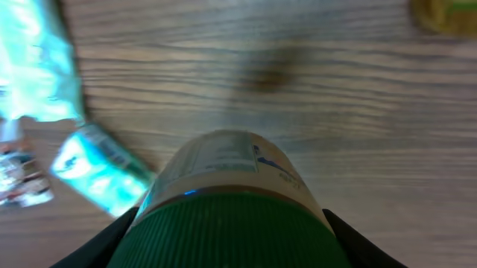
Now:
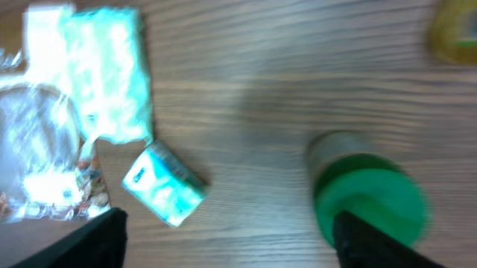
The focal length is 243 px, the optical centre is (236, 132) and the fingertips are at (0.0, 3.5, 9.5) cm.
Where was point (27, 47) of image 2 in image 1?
out of view
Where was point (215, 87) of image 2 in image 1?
[153, 57]
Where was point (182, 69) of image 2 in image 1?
[111, 32]
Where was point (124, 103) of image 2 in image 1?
[40, 77]
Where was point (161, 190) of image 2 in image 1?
[98, 178]
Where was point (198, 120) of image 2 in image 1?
[138, 98]
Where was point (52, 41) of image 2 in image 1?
out of view
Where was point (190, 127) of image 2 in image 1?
[129, 106]
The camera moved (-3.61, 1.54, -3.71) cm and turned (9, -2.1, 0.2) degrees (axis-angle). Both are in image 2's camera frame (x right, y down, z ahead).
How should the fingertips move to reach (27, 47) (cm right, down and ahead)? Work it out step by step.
In image 1: out of view, so can't triangulate
Depth ≈ 22.4 cm
Right of the camera ≈ -19.5 cm
Down from the camera ≈ -8.0 cm
Offset = (right, down, depth) - fingertips = (-19.5, -8.0, 22.4) - (0.0, 3.5, 9.5) = (-19.5, -11.5, 12.9) cm
Between the fingers? no
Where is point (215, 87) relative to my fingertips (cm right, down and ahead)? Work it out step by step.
In image 1: (153, 57)
Lens distortion: small
Without the rotation = (153, 57) rotated by (-9, 2.1, -0.2) degrees = (165, 98)
Parallax in x = 165 - 215 = -50 px
Pixels from centre = 165 - 236 = -71 px
Depth = (focal length × move right - pixels from centre × move ahead) / parallax = (243 × (-3.61) - (-71) × (-3.71)) / (-50) = (-877.23 - 263.41) / (-50) = -1140.64 / (-50) = 22.8 cm
Right of the camera = (x - centre x) × depth / focal length = (215 - 236) × 22.8 / 243 = -2.0 cm
Down from the camera = (y - centre y) × depth / focal length = (87 - 132) × 22.8 / 243 = -4.2 cm
Offset = (right, down, depth) - fingertips = (-2.0, -4.2, 22.8) - (0.0, 3.5, 9.5) = (-2.0, -7.7, 13.3) cm
Between the fingers? no
